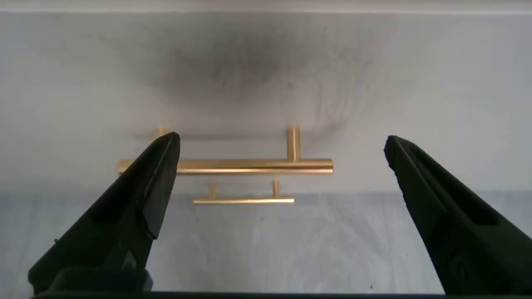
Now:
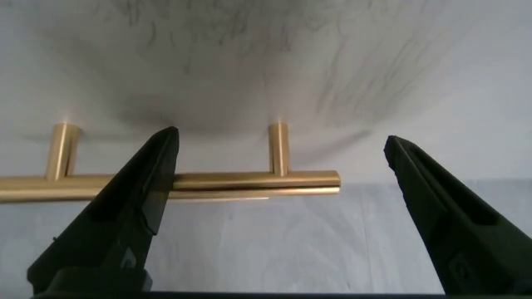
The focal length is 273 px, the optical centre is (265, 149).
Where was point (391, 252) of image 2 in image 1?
[414, 257]
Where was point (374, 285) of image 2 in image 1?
[396, 286]
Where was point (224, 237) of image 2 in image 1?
[255, 238]
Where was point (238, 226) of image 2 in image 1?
[268, 229]
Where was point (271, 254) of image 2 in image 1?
[298, 255]
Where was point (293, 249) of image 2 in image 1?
[319, 251]
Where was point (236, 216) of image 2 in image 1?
[266, 220]
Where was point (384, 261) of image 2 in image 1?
[407, 266]
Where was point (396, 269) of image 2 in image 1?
[420, 274]
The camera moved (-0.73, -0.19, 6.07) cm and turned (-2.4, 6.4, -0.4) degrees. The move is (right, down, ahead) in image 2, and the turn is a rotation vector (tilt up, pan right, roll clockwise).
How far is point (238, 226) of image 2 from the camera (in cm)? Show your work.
Same point in image 1: (268, 229)
Lens distortion: small
With the camera's turn undone = (268, 229) rotated by (2.4, -6.4, 0.4) degrees = (237, 217)
Parallax in y = 217 - 226 = -9 px, too small to triangulate
Estimated depth ~ 50.5 cm
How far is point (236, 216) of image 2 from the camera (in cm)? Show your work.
Same point in image 1: (266, 220)
Lens distortion: small
With the camera's turn undone = (266, 220) rotated by (2.4, -6.4, 0.4) degrees = (235, 208)
Parallax in y = 208 - 216 = -8 px, too small to triangulate
Estimated depth ~ 50.9 cm
